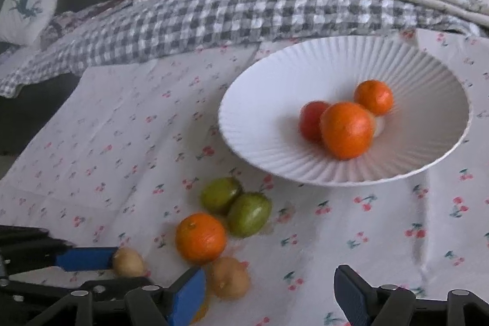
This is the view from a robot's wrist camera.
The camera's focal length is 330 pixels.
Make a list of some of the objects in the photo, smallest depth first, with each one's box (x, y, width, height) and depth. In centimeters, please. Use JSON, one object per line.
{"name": "brown round fruit", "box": [208, 257, 43, 43], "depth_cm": 19.6}
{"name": "orange fruit", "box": [320, 102, 55, 58], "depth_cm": 21.9}
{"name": "orange fruit", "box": [176, 213, 51, 52], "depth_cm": 21.9}
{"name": "brown round fruit", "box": [112, 247, 34, 30], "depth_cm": 22.0}
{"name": "green fruit", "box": [227, 193, 45, 44], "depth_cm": 22.6}
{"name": "white fluted bowl", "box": [219, 36, 252, 151], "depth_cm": 24.3}
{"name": "green fruit", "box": [200, 177, 43, 38], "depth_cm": 24.3}
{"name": "red fruit", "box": [299, 101, 31, 42], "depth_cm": 25.8}
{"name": "orange fruit", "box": [354, 80, 39, 36], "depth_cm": 26.4}

